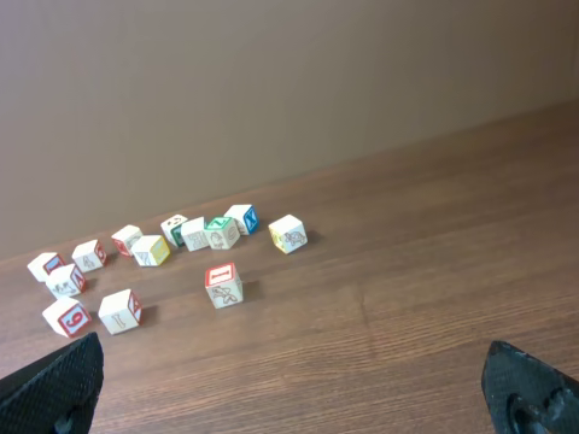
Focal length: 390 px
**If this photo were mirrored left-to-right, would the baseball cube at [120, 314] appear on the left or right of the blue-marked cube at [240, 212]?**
Right

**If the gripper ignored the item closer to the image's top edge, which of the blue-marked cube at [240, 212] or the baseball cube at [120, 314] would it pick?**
The baseball cube

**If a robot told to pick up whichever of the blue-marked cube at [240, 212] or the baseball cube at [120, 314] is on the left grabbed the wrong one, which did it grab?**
The blue-marked cube

